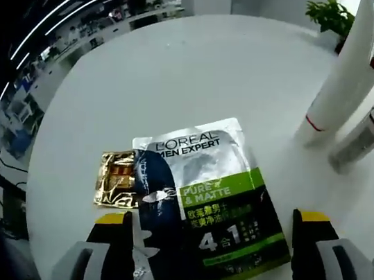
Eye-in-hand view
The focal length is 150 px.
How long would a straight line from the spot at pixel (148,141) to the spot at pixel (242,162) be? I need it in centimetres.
Measured point to point, the spot at pixel (148,141) and the spot at pixel (242,162) are 10.2 cm apart.
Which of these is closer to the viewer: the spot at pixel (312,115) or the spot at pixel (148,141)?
Checking the spot at pixel (312,115) against the spot at pixel (148,141), the one with less depth is the spot at pixel (312,115).
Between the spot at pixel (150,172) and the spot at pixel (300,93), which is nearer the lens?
Looking at the spot at pixel (300,93) and the spot at pixel (150,172), the camera sits closer to the spot at pixel (150,172).
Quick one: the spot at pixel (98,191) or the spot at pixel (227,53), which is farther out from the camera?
Seen from the camera, of the spot at pixel (227,53) and the spot at pixel (98,191) the further one is the spot at pixel (227,53).
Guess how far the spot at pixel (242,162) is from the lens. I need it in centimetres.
The distance between the lens and the spot at pixel (242,162) is 12.9 cm.
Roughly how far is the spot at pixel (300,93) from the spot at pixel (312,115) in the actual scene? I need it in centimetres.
distance from the spot at pixel (300,93) to the spot at pixel (312,115) is roughly 11.5 cm
